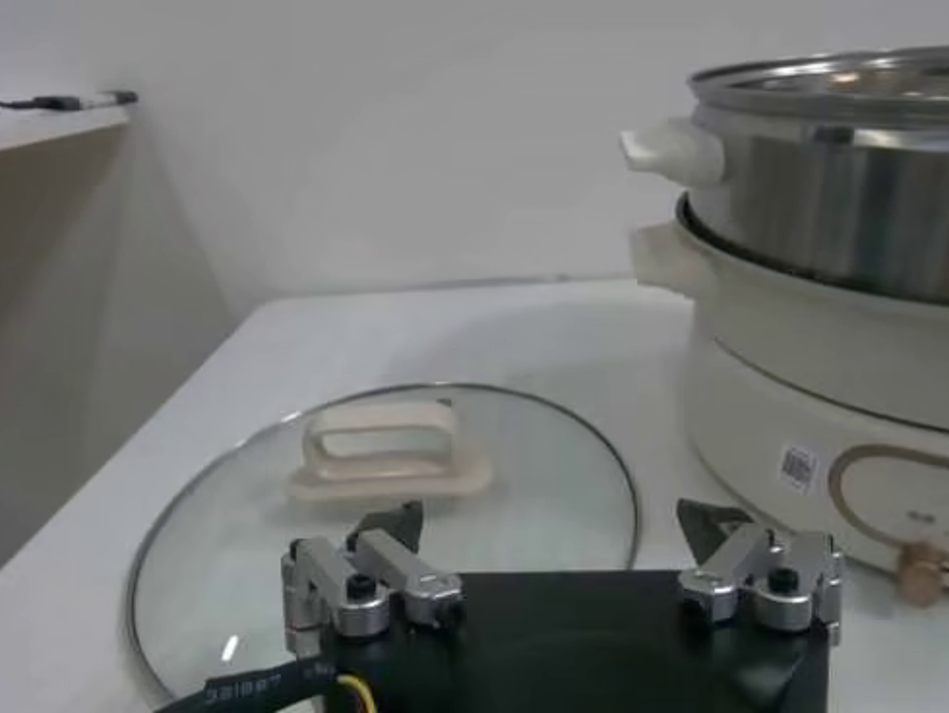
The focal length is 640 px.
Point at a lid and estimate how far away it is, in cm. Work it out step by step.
Pixel: (541, 514)
Edges: (128, 585), (610, 446)
Apparent size = √((610 − 128)² + (585 − 446)²) = 502 px
Real size ≈ 29.6 cm
Distance from the camera = focal length × real size / apparent size = 640 × 29.6 / 502 = 37.7 cm
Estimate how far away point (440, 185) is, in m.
0.662
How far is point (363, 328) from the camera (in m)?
0.639
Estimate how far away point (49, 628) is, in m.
0.329
